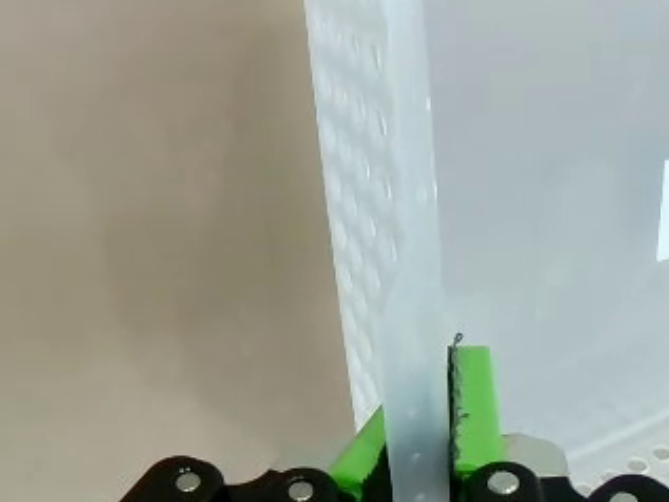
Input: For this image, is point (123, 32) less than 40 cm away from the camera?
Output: Yes.
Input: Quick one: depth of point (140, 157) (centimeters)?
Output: It's roughly 19.1 cm from the lens.
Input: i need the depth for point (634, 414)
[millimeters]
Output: It's about 271 mm away.
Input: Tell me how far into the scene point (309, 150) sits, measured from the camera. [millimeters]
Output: Looks like 202 mm.
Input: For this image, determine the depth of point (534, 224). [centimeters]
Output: Maybe 22.7 cm.
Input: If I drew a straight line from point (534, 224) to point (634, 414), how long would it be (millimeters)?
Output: I get 98 mm.
